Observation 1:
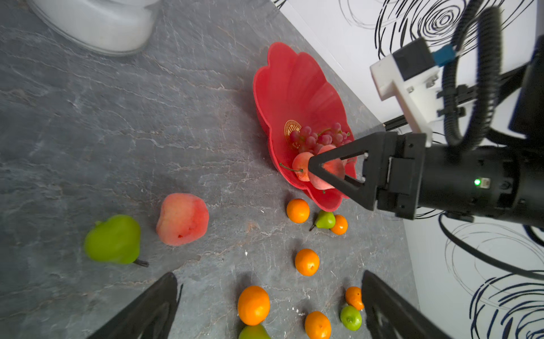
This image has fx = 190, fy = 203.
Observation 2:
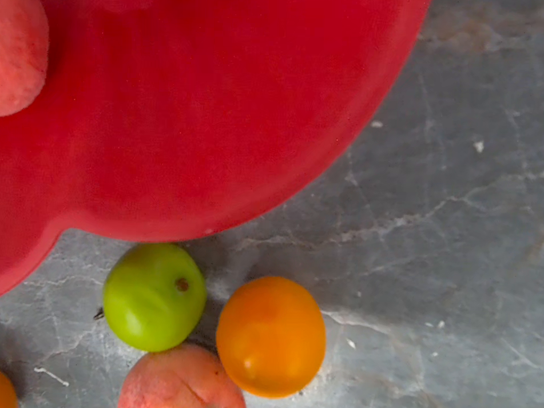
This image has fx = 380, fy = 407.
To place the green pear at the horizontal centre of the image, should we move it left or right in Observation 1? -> Right.
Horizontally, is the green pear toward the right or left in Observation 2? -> Left.
